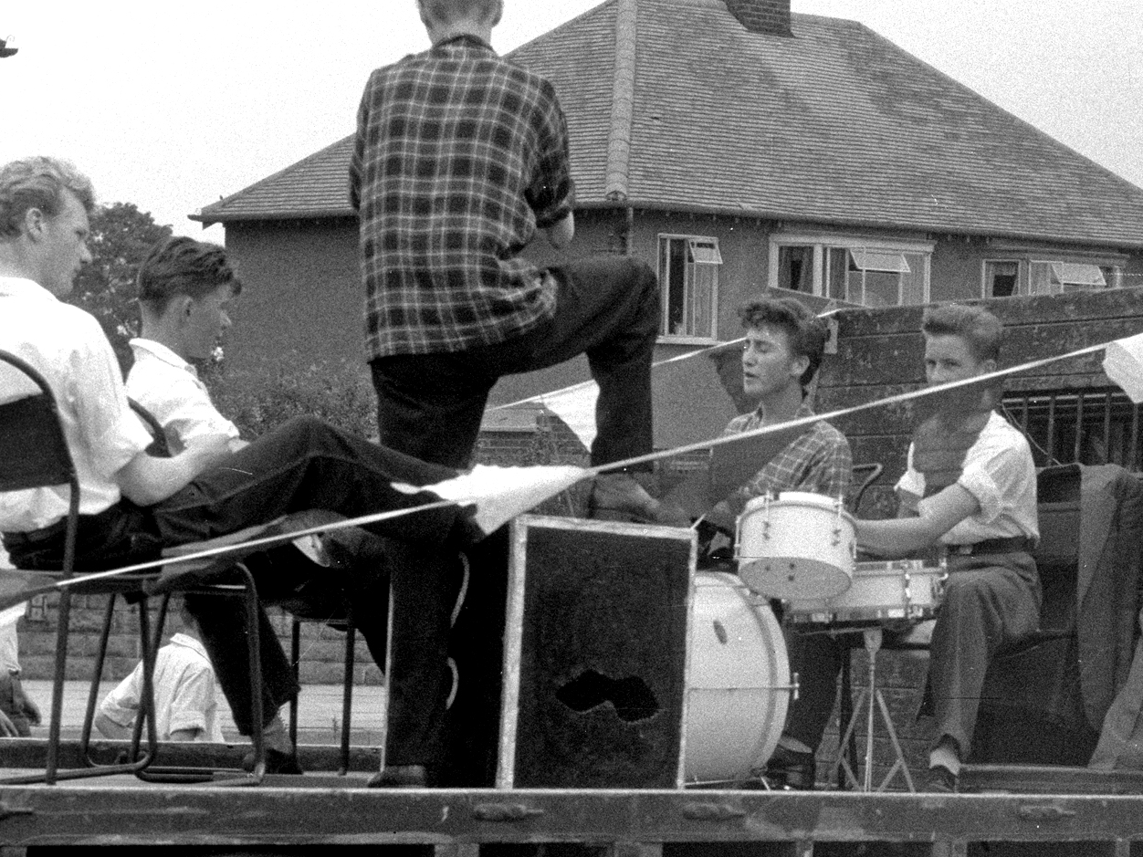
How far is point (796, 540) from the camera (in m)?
6.254
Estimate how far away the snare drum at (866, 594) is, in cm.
662.1
